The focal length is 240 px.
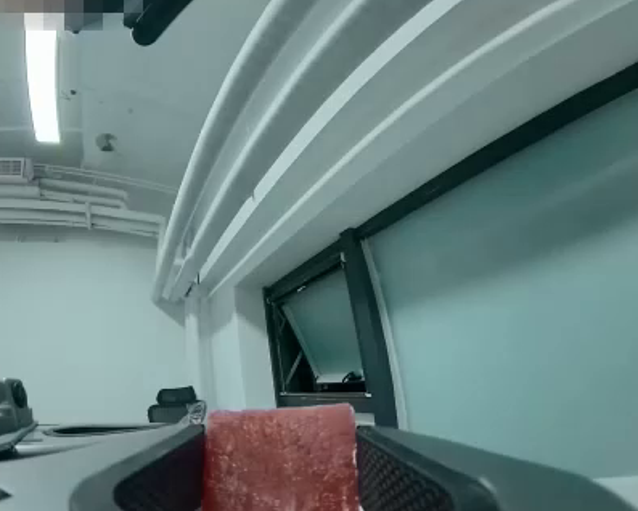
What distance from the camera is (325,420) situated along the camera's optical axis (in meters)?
0.084

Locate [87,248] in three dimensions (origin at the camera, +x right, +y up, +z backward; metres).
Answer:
(-2.436, 0.212, -1.931)

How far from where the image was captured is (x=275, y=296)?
6.002 feet

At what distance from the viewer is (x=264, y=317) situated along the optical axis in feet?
6.026

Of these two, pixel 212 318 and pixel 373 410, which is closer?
pixel 373 410

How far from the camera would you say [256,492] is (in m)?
0.063

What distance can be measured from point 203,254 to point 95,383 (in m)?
1.684

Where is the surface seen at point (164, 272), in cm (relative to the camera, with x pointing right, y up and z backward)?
(-125.5, -9.5, -174.6)

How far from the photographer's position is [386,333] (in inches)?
45.57

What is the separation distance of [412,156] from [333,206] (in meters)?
0.393

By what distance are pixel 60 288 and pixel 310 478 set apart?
2.939m

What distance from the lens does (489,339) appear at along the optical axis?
32.79 inches

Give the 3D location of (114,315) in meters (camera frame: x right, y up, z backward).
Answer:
(-2.037, -0.522, -1.858)

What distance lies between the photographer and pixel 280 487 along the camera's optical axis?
0.215 feet

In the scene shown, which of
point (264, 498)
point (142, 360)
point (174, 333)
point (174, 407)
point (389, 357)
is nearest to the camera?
point (264, 498)

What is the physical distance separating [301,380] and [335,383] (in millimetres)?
281

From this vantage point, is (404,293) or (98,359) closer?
(404,293)

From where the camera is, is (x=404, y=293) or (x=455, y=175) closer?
(x=455, y=175)

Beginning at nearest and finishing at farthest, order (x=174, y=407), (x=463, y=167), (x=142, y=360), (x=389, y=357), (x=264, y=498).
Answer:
(x=264, y=498)
(x=463, y=167)
(x=389, y=357)
(x=174, y=407)
(x=142, y=360)

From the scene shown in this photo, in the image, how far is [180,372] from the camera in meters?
2.040

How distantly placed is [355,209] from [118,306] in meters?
2.414

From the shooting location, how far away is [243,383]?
4.859 feet

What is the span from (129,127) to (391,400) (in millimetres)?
2710
